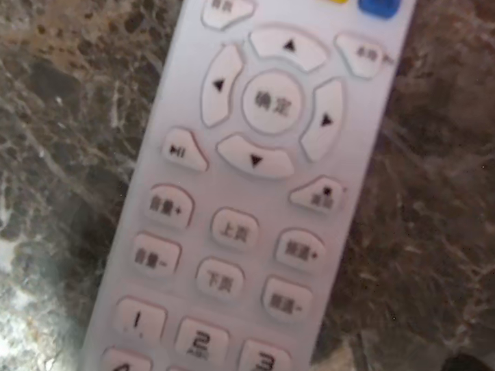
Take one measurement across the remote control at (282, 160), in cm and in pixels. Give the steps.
Physical span ≈ 4.9 cm
Edge pixels: (148, 121), (361, 183)
Span in the image = √((361 − 148)² + (183 − 121)²) = 222 px
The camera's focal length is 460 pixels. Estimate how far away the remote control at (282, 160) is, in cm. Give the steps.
Distance = focal length × physical span / span in the image = 460 × 4.9 / 222 = 10.2 cm
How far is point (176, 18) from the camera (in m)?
0.119
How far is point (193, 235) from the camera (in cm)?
10.4
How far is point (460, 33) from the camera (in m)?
0.117
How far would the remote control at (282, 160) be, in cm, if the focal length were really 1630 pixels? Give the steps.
Distance = focal length × physical span / span in the image = 1630 × 4.9 / 222 = 36.0 cm
